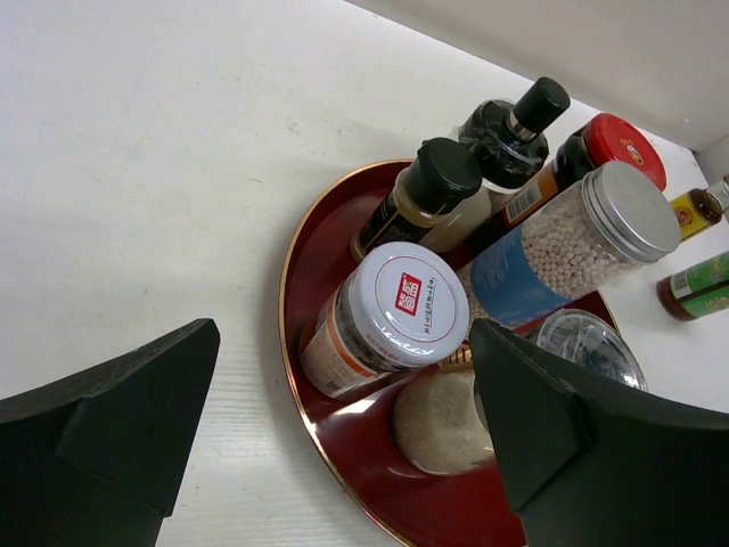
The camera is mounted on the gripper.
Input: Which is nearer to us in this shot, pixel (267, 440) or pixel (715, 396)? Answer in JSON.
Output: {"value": "pixel (267, 440)"}
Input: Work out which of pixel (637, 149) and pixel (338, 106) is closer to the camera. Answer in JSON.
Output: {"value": "pixel (637, 149)"}
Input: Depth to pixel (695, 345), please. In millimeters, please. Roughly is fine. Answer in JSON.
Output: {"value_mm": 473}
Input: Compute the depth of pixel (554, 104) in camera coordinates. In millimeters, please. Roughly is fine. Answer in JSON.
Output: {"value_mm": 255}
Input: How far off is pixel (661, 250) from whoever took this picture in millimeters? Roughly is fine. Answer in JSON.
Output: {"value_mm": 222}
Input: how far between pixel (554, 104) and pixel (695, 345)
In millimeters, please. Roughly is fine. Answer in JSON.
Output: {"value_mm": 374}
